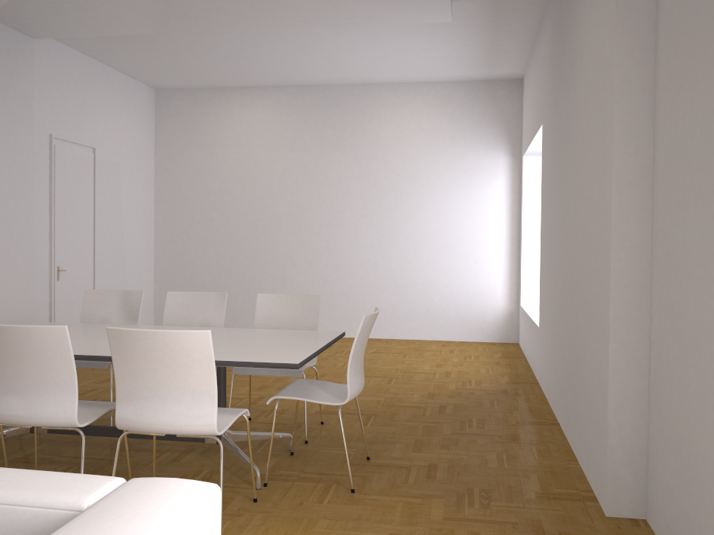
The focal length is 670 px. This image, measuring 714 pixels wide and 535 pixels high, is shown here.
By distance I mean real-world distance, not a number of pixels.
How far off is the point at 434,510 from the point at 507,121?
259 inches

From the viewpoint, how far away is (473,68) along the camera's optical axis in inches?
325

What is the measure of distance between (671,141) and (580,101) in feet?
4.42

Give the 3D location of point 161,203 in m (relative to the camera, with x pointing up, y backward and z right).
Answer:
(0.92, -9.68, -2.82)

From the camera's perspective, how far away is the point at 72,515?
1.15 meters

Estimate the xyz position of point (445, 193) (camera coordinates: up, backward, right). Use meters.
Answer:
(1.00, -9.00, 1.20)

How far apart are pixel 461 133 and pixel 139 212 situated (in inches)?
179

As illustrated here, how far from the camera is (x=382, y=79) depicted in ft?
29.2

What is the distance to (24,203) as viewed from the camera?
6636 mm

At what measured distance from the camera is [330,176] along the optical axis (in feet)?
30.4

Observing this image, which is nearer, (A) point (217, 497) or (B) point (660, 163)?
(A) point (217, 497)

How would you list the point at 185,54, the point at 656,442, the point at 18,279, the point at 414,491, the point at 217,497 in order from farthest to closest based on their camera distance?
the point at 185,54 → the point at 18,279 → the point at 414,491 → the point at 656,442 → the point at 217,497

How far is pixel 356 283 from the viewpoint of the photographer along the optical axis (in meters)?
9.24

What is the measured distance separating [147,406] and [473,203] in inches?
262

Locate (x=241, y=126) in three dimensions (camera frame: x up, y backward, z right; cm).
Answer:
(199, -944, -163)

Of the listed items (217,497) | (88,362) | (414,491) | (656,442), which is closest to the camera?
(217,497)

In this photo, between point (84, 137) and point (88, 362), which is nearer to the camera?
point (88, 362)

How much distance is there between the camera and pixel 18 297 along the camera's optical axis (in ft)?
21.6

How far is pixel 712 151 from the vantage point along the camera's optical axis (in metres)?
2.35

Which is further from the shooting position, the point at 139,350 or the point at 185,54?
the point at 185,54

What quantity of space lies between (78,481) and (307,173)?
8242 millimetres

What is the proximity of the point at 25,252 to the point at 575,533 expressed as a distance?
19.0ft

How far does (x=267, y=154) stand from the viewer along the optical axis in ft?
30.8
